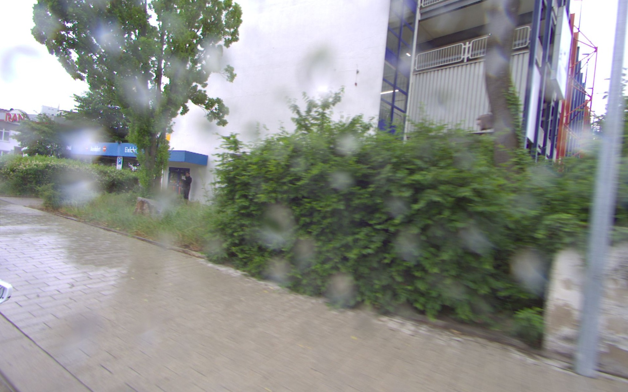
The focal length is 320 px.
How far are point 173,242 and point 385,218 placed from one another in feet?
16.1

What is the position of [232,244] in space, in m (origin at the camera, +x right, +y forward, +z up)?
(-1.47, 5.69, -0.67)

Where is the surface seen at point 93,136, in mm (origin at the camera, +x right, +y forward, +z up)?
(-20748, 30158, 6133)

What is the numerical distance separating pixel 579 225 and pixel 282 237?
369 cm

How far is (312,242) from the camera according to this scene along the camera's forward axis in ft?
15.7

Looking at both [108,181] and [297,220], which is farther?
[108,181]

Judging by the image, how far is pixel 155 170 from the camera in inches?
464

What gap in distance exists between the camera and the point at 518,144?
19.7ft

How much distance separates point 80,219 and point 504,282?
10197mm

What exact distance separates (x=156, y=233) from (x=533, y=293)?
7181 millimetres

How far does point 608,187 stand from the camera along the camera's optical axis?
10.2 ft

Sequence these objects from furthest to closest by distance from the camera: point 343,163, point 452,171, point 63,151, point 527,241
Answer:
point 63,151 > point 527,241 > point 343,163 > point 452,171

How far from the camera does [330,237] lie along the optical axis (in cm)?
465

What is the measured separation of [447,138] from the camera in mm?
4446

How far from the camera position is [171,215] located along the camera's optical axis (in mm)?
8166

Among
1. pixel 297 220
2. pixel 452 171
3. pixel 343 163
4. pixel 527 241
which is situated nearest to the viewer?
pixel 452 171

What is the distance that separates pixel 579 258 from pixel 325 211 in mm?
2921

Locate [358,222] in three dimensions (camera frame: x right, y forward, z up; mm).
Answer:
(604, 4513, -235)

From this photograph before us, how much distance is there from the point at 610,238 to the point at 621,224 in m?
0.44

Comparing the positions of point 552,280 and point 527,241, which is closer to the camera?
point 552,280

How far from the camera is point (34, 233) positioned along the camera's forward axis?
263 inches

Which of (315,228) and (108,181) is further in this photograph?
(108,181)

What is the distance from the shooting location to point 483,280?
3.95m
